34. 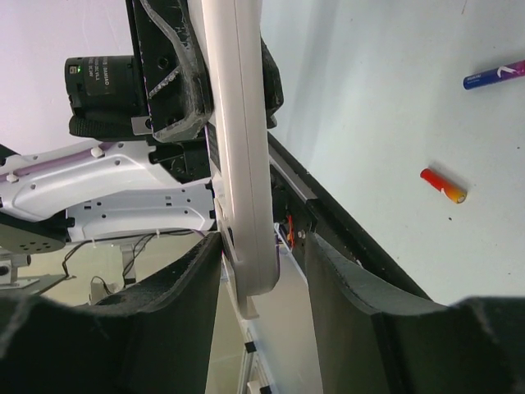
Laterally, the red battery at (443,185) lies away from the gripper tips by 15.3 centimetres to the right.
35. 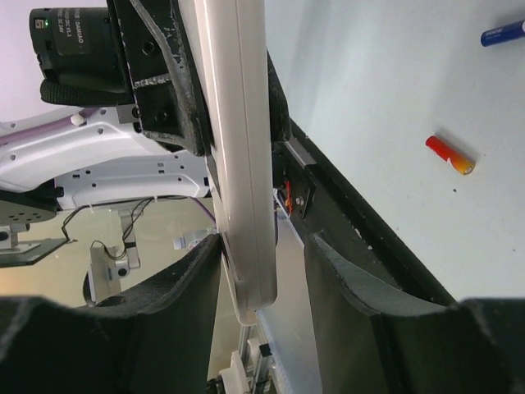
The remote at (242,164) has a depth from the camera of 9.4 centimetres.
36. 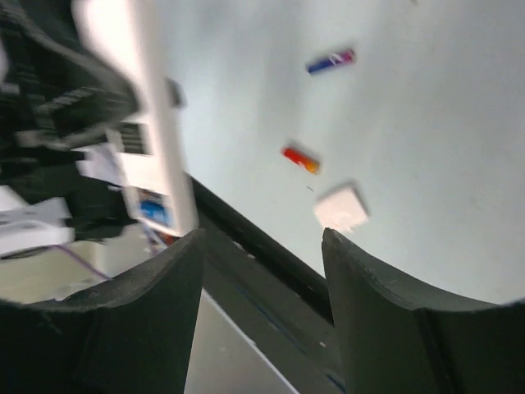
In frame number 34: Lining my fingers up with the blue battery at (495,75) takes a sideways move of 16.3 centimetres to the right.
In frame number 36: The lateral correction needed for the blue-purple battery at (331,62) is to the right.
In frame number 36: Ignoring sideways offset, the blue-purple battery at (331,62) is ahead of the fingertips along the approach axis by 17.9 centimetres.
